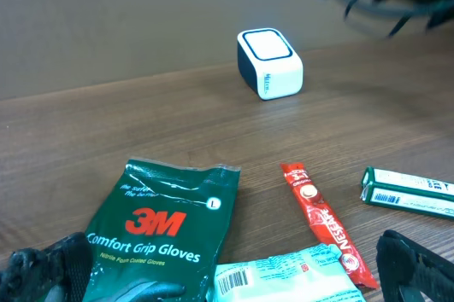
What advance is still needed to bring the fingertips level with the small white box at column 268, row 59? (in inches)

~16.3 in.

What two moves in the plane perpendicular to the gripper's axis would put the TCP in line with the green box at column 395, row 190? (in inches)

6.4 in to the right and 3.5 in down.

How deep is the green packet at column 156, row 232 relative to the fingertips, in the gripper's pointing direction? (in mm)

~123 mm.

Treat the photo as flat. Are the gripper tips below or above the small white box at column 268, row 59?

Below.

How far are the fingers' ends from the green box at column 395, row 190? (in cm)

~24.8 cm.

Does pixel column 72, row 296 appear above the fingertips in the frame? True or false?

False.

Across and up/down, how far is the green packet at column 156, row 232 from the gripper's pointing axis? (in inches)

2.9 in to the left and 4.3 in down.

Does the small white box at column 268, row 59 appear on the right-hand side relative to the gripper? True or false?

True.

